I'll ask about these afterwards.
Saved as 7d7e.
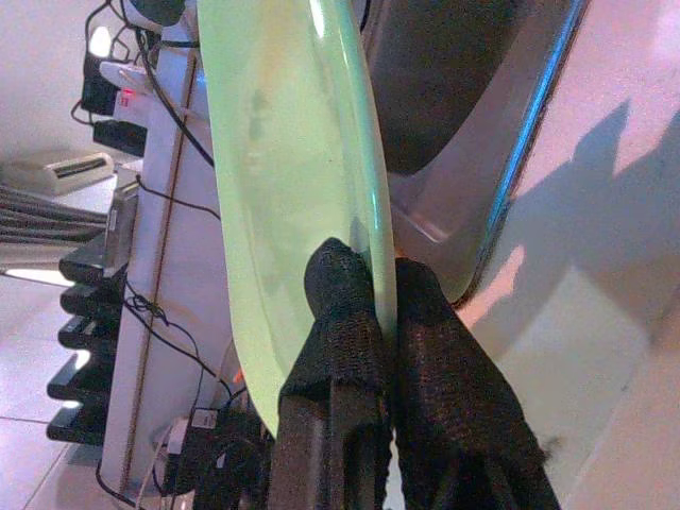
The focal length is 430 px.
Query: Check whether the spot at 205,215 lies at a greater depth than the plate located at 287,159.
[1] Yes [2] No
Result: 1
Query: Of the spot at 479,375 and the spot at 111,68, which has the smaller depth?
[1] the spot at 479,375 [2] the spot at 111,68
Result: 1
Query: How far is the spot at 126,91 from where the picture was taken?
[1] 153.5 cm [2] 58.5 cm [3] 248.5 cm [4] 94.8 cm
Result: 2
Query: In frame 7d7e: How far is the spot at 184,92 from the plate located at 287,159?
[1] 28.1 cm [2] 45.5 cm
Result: 2
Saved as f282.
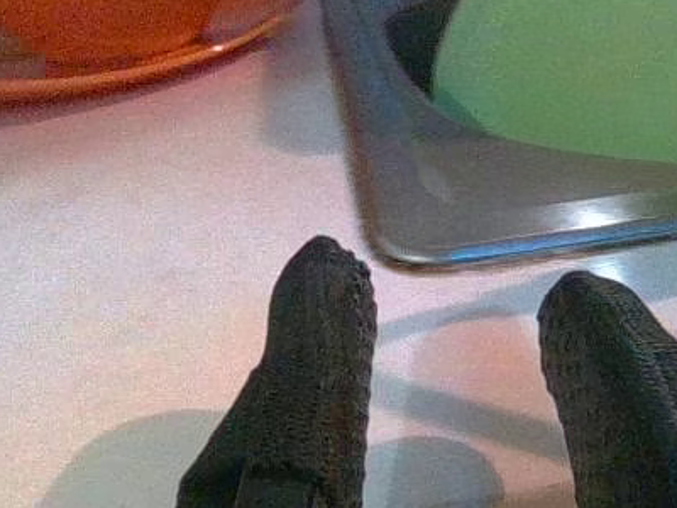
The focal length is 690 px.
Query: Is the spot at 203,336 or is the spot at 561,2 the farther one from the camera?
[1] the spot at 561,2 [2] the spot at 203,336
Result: 1
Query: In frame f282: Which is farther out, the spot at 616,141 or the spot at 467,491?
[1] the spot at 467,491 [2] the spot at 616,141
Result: 2
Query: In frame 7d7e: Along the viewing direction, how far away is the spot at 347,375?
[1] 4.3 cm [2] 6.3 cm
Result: 2
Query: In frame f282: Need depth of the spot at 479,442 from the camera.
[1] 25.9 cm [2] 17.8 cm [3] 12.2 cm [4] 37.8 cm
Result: 3
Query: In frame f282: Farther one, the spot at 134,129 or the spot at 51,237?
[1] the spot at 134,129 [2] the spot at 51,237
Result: 1
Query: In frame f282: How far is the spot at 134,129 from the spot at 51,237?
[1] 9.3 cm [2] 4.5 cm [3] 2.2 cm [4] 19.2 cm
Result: 1
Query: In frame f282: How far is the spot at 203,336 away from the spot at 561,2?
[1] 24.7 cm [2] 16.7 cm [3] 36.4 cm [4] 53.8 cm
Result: 2
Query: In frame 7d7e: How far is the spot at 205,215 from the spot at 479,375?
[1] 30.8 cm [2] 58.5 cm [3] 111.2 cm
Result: 2
